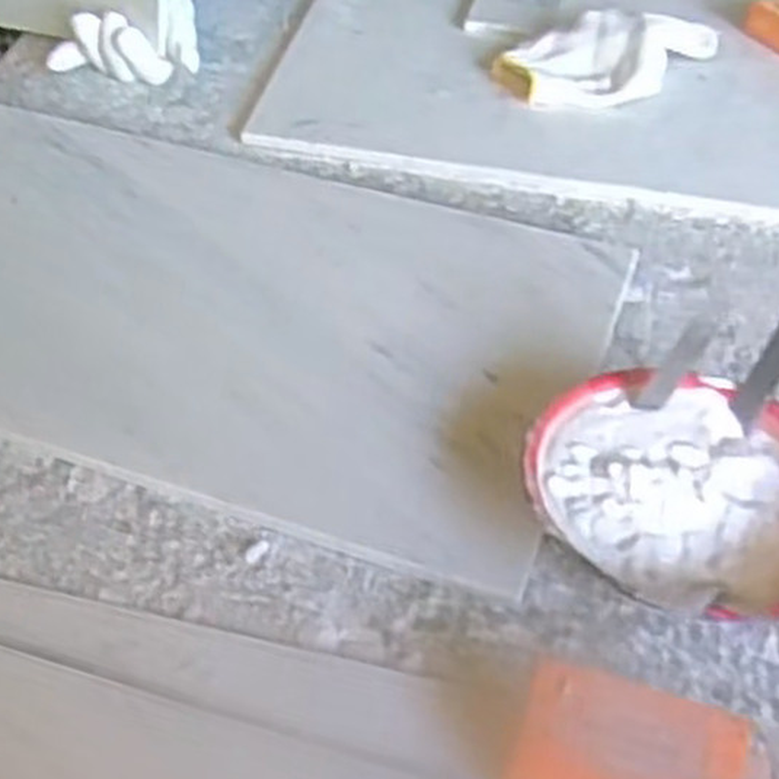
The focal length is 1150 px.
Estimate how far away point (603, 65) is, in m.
0.914
